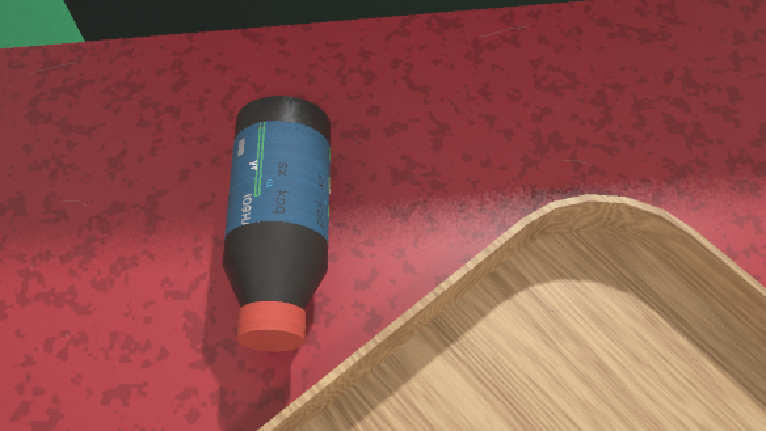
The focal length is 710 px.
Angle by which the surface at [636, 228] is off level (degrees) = 90
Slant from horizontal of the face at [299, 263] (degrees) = 46
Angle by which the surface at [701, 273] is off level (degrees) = 90
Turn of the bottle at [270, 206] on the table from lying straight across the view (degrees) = 89
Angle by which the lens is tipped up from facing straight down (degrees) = 29
